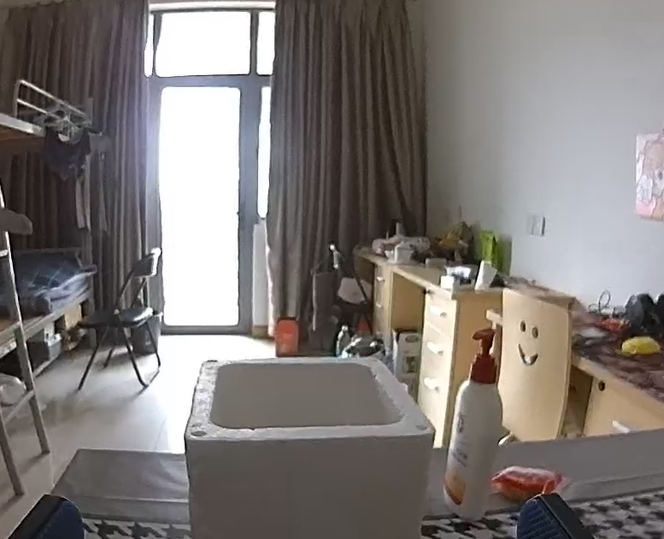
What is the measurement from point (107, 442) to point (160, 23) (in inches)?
123.38

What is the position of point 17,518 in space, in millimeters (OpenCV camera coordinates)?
(-1058, 805, 1393)

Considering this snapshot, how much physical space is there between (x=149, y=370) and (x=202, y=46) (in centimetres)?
243.7

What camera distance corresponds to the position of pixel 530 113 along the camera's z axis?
236.5 cm

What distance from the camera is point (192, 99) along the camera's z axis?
12.246 feet

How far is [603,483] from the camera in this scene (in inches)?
21.39

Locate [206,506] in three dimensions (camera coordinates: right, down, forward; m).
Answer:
(-0.082, 0.153, 0.312)

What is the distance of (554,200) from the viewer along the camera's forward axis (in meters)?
2.190

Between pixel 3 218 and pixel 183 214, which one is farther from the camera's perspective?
pixel 183 214

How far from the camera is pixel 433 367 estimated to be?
2.154 metres

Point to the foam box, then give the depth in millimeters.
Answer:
(308,494), 323 millimeters

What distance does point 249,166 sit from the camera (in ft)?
12.623

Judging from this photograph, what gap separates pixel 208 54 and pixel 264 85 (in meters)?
0.506

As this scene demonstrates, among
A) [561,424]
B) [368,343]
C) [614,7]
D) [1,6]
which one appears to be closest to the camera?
[561,424]

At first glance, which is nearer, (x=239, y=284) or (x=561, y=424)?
(x=561, y=424)

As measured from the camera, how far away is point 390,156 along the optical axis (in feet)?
12.637

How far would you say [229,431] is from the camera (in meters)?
0.319

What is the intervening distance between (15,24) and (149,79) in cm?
123.8
